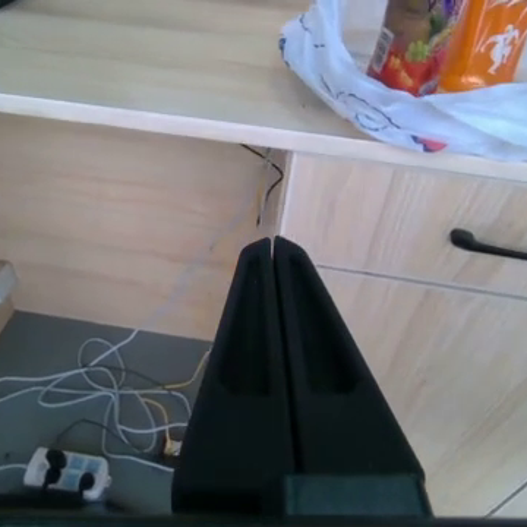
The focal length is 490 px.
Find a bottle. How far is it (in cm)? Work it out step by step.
Position in the image: (409, 53)
Endpoints: (382, 30), (446, 49)
Apparent span = sqrt((446 - 382)^2 + (49 - 30)^2) = 67 px
Actual span ≈ 5.4 cm
Distance from the camera = focal length * actual span / apparent span = 490 * 5.4 / 67 = 39.5 cm
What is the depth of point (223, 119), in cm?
41.6
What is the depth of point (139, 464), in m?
1.137
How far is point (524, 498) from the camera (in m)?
0.787
